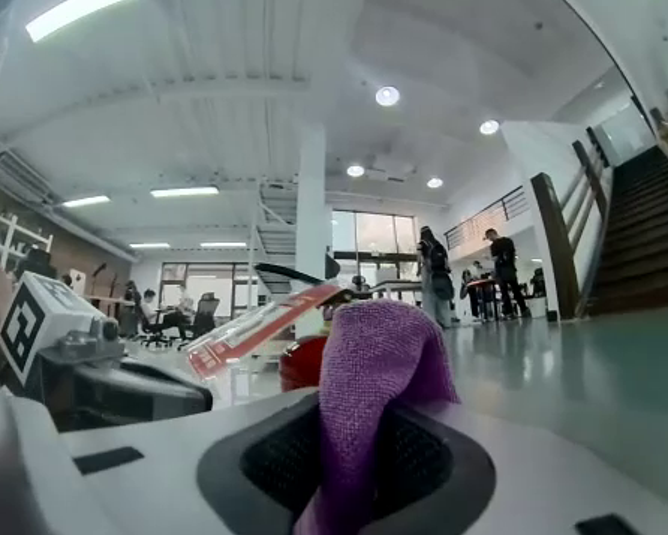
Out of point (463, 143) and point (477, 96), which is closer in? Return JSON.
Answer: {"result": "point (477, 96)"}
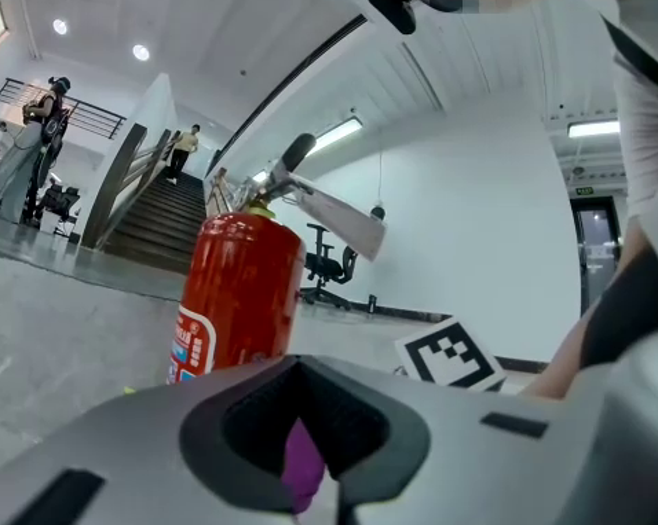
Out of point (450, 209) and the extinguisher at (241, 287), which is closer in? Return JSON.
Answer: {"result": "extinguisher at (241, 287)"}
